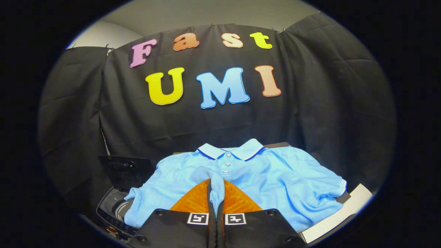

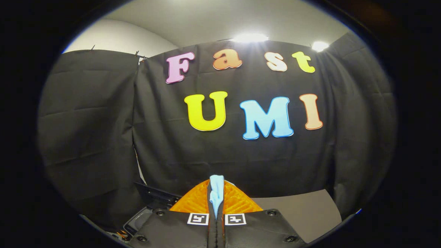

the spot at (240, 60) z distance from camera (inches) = 34.3
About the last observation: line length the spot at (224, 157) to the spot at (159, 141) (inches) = 20.5
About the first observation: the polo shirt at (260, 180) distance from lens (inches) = 7.2
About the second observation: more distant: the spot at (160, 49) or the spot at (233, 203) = spot at (160, 49)
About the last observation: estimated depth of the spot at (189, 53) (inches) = 36.7
